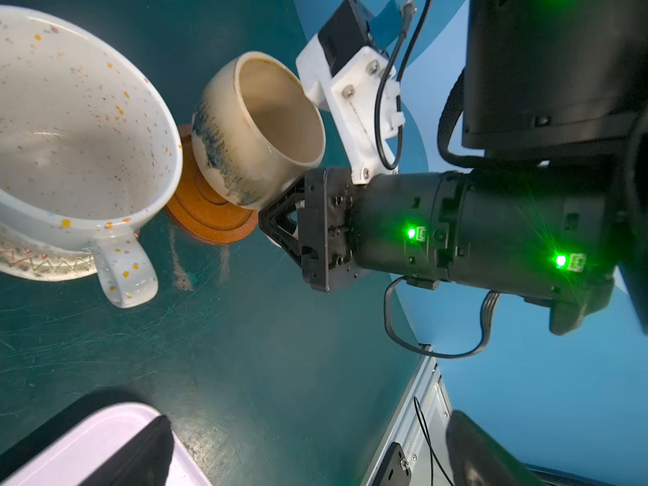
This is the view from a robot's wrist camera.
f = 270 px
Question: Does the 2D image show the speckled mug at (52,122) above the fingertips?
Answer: Yes.

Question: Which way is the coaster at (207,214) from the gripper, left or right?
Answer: left

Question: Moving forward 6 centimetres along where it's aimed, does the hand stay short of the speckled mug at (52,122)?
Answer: Yes.

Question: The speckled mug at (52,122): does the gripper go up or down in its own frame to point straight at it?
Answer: up

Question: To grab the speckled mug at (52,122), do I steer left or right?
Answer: left

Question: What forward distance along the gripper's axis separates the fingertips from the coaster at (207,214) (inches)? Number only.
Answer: 7.4

